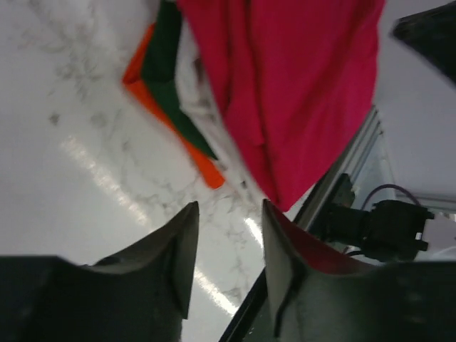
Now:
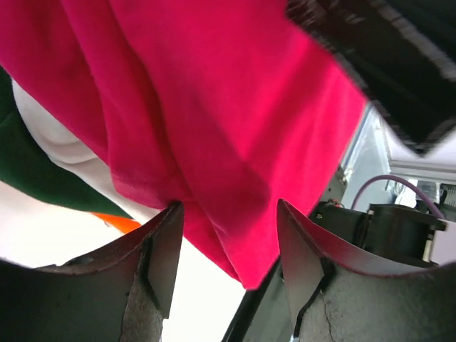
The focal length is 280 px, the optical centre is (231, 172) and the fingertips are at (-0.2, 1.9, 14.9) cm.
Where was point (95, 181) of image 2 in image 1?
[203, 125]
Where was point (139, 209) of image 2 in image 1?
[225, 151]
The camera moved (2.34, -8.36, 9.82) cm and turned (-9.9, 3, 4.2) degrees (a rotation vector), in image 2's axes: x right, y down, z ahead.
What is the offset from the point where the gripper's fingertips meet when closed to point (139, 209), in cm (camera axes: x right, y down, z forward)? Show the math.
In image 1: (225, 151)
Lens distortion: small
Without the rotation = (225, 151) rotated by (9.9, -3, -4.2) degrees = (207, 102)
Shift in y = 102 - 209 = -107 px
Pixels from centre = 102 - 172 = -70 px
Depth = (focal length * move down - pixels from centre * move ahead) / shift = (280 * (-8.36) - (-70) * 9.82) / (-107) = (-2340.8 - (-687.4)) / (-107) = -1653.4 / (-107) = 15.5 cm
Right of the camera = (x - centre x) * depth / focal length = (139 - 231) * 15.5 / 280 = -5.1 cm
Down from the camera = (y - centre y) * depth / focal length = (209 - 172) * 15.5 / 280 = 2.0 cm
From the fingertips = (right, down, depth) - fingertips = (-5.1, 2.0, 15.5) - (-0.2, 1.9, 14.9) = (-4.9, 0.1, 0.6) cm
Between the fingers? maybe
